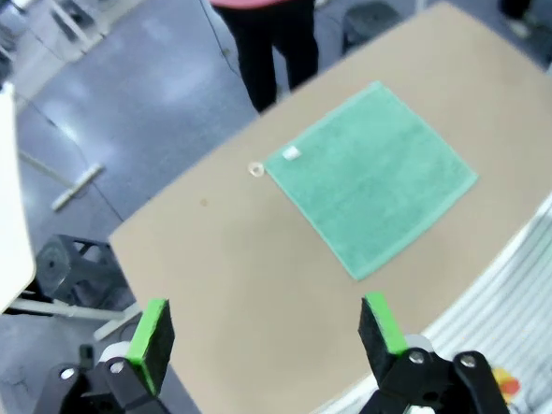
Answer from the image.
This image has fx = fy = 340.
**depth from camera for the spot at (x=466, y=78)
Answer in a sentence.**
Along the camera's viewing axis, the spot at (x=466, y=78) is 72.4 centimeters out.

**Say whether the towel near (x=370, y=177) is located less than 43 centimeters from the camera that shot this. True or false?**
false

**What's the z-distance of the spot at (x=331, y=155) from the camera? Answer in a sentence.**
The spot at (x=331, y=155) lies at roughly 72.6 centimeters from the camera.

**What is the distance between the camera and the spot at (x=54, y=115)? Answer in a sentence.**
Along the camera's viewing axis, the spot at (x=54, y=115) is 243.8 centimeters out.

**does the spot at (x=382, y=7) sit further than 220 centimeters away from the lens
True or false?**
false

